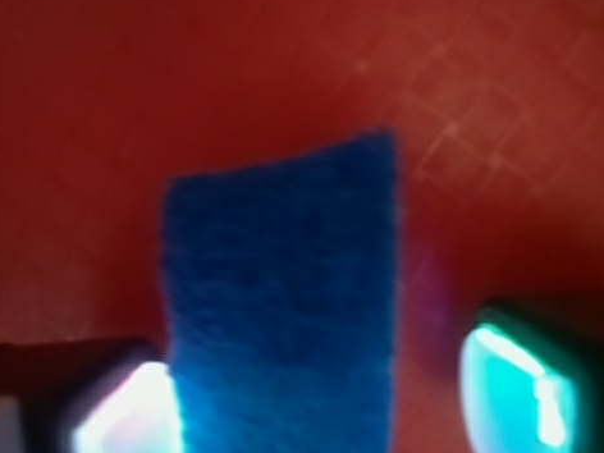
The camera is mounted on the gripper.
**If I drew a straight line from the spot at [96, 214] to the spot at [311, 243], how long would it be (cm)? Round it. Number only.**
4

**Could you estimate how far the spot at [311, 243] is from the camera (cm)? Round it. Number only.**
7

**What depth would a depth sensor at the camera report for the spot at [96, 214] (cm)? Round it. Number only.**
8

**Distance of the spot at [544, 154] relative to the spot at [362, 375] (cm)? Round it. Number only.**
5

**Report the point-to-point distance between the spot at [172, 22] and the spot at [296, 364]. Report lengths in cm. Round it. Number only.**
6

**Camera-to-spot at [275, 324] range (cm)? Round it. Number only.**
7

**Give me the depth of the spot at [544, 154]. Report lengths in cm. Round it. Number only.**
7

